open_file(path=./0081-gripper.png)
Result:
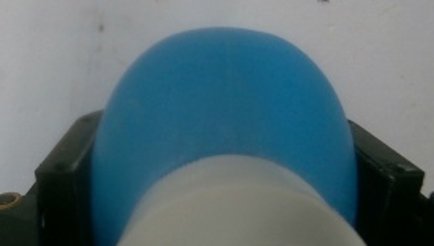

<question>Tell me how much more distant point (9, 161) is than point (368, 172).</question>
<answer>13.3 cm</answer>
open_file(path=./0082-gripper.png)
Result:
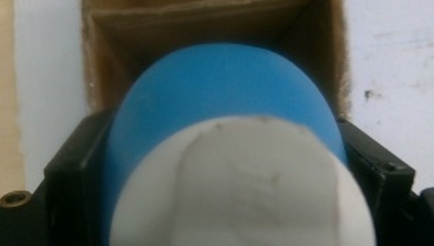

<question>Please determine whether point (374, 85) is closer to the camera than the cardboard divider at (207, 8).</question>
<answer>nope</answer>
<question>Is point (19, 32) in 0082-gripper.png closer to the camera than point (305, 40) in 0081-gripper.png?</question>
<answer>nope</answer>
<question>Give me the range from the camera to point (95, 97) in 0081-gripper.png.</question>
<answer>21.4 cm</answer>
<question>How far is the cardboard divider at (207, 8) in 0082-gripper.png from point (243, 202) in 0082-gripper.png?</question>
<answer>9.5 cm</answer>
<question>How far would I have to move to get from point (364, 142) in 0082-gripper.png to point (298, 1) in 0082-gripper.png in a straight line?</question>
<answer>7.2 cm</answer>
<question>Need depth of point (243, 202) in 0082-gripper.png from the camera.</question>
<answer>5.9 cm</answer>
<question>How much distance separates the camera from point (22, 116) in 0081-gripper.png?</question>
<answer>21.3 cm</answer>
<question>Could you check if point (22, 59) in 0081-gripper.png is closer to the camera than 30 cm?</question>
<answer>yep</answer>
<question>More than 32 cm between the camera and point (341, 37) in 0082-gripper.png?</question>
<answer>nope</answer>
